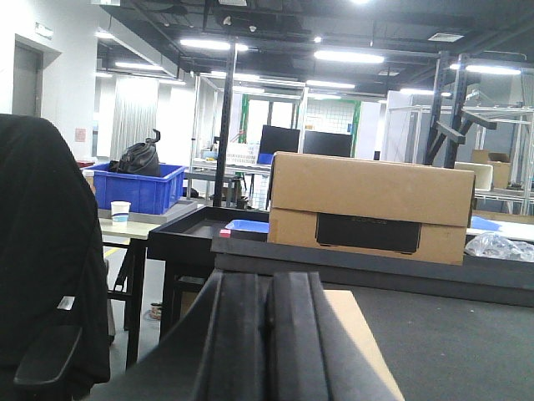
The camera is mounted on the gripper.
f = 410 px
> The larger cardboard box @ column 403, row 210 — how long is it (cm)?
46.6cm.
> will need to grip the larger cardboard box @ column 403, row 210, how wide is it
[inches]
8.8in.
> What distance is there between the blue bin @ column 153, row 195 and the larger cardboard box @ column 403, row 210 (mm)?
1027mm.
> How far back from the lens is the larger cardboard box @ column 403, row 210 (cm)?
97.7cm.
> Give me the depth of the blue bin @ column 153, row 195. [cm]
166.3cm.
